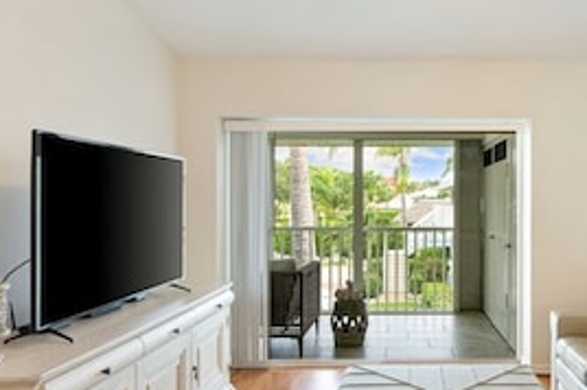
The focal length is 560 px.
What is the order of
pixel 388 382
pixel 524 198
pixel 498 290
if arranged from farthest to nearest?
pixel 498 290
pixel 524 198
pixel 388 382

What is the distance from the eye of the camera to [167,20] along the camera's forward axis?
3.81 meters

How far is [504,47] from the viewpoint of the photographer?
368cm

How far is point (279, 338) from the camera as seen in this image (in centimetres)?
520

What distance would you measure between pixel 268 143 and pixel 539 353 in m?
2.63

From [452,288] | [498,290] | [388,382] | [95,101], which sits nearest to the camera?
[388,382]

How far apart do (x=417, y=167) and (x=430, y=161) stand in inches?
7.0

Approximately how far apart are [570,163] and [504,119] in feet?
1.93

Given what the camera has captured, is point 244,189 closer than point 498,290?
Yes

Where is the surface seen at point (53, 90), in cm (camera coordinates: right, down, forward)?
(-105, -48, 295)

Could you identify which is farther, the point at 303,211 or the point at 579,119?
the point at 303,211

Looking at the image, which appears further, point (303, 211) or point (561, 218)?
point (303, 211)

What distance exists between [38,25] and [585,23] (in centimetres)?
300

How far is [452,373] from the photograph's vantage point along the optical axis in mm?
2599

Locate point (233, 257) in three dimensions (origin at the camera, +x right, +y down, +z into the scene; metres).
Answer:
(-0.39, 0.47, 4.46)

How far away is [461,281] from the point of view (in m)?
6.37

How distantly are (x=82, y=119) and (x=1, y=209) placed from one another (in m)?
0.73

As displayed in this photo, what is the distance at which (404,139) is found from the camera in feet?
20.1

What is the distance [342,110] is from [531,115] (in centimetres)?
139

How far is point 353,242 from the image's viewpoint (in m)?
6.38

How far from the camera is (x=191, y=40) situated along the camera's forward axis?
4055 mm

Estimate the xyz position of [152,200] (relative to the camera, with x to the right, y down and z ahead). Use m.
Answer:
(-0.66, 0.03, 3.10)

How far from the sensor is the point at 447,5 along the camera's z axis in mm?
3275
